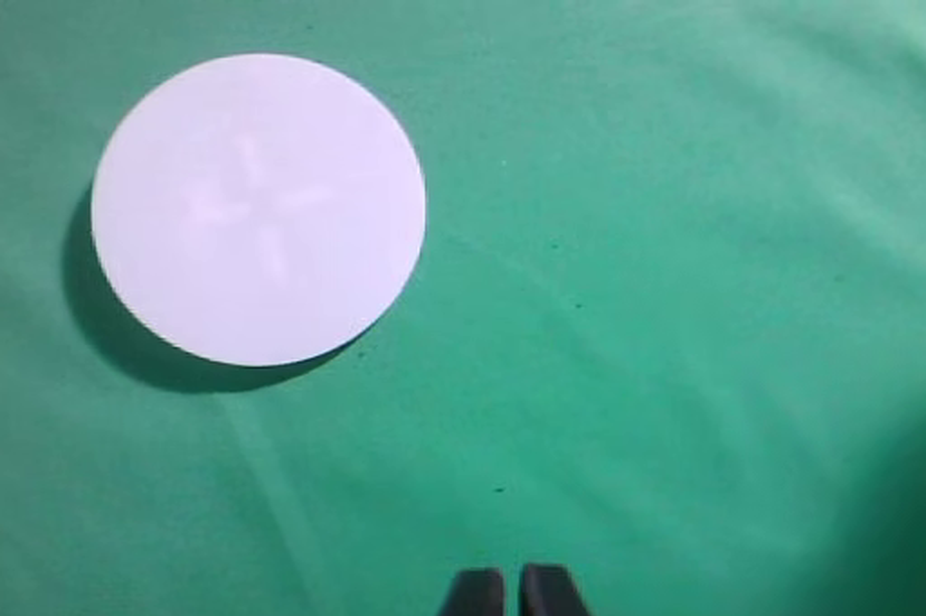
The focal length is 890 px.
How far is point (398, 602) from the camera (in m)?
0.306
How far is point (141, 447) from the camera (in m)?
0.322
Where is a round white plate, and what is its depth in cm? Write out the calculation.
Location: (259, 210)
Endpoints: (91, 210), (425, 210)
Span in pixels = 425 - 91 = 334 px
Real span ≈ 12.0 cm
Depth = focal length · real span / span in pixels = 890 · 12.0 / 334 = 32.0 cm
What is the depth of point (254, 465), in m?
0.318
